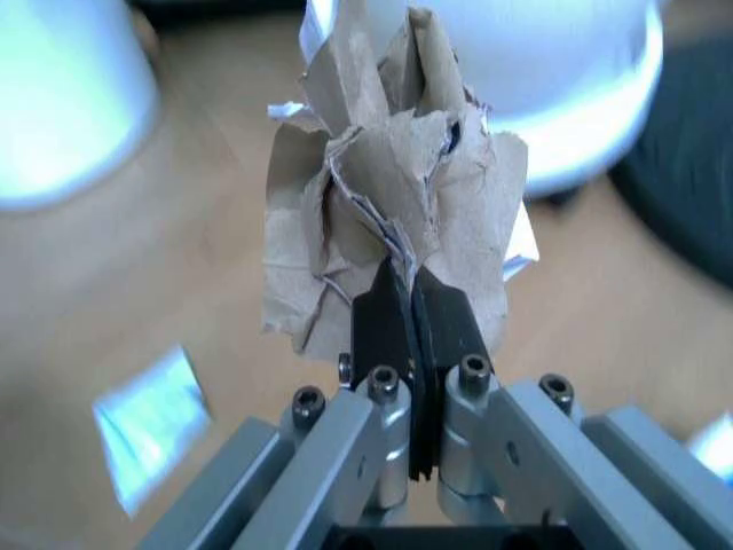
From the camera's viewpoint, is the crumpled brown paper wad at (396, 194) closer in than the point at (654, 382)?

yep

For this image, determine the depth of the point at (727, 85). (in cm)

41.4cm

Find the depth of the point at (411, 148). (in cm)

12.3cm

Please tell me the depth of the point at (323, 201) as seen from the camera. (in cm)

14.1cm

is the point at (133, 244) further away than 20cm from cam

yep

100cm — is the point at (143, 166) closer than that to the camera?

yep

